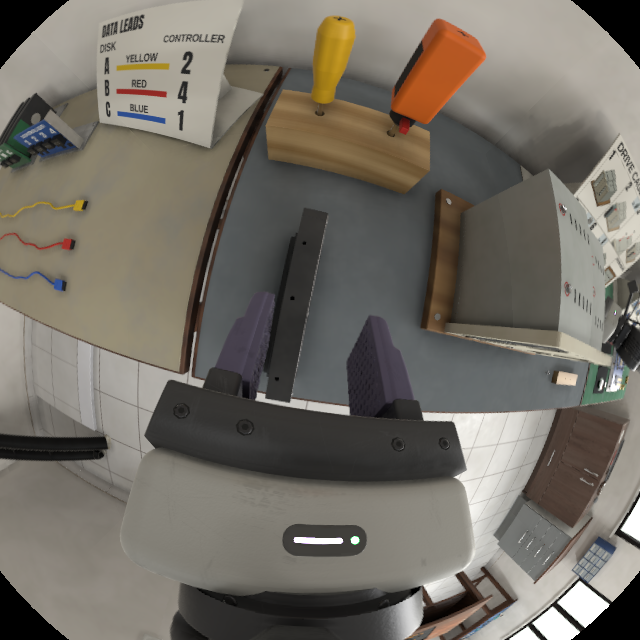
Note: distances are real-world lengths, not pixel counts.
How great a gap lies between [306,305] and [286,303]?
14 millimetres

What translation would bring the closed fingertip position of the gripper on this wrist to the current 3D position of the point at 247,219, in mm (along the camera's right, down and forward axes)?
(-85, -127, 139)

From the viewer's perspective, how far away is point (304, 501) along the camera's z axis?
4.5 cm

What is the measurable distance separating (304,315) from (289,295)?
0.018 m

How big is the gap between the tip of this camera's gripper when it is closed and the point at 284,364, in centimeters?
5.6

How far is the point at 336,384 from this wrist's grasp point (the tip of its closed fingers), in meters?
0.177

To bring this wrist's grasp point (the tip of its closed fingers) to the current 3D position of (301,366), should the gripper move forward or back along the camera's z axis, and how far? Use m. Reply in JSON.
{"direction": "forward", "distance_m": 0.153}

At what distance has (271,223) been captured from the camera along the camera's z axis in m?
0.274

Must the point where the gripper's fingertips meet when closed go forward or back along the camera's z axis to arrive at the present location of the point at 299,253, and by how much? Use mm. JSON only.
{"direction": "forward", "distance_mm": 42}

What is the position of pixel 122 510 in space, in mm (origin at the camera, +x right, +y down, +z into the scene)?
(-1225, 1182, 826)

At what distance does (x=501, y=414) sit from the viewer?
133.0 centimetres

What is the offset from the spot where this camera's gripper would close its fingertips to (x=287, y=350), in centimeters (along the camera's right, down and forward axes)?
(-2.1, 1.6, 4.3)

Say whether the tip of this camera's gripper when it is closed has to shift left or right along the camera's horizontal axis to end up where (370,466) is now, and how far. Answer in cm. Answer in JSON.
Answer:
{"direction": "right", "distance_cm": 1.6}

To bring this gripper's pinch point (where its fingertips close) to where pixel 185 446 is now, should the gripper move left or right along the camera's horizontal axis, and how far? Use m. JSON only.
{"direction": "left", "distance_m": 0.030}

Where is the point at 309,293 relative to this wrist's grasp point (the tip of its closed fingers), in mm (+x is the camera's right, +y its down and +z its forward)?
(-5, -25, 44)

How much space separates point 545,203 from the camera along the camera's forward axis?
14.3 cm

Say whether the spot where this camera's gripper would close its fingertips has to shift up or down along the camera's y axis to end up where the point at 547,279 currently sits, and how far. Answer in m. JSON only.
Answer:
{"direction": "up", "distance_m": 0.042}

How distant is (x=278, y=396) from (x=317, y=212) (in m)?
0.141

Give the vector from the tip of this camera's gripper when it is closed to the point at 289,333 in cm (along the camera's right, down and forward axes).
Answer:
(-1.9, 0.4, 4.3)

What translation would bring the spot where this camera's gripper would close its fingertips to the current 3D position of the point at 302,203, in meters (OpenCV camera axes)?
(-0.019, -0.149, 0.147)
